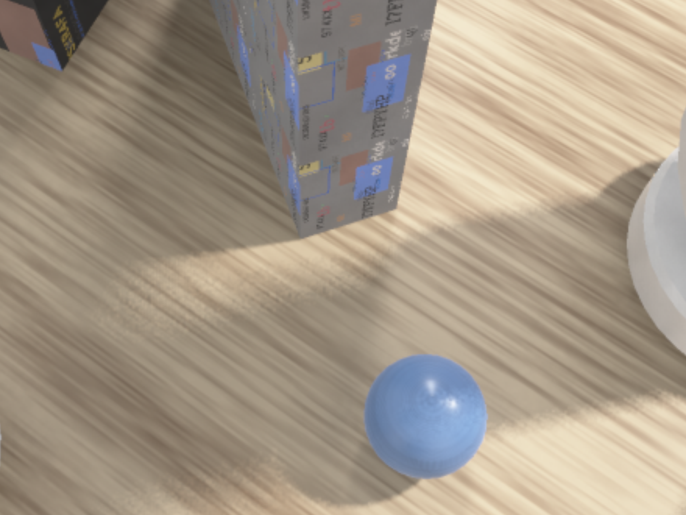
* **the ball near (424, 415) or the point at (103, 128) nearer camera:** The ball near (424, 415).
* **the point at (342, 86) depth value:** 37 centimeters.
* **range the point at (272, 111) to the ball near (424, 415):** 16 centimeters.
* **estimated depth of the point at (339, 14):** 33 centimeters.
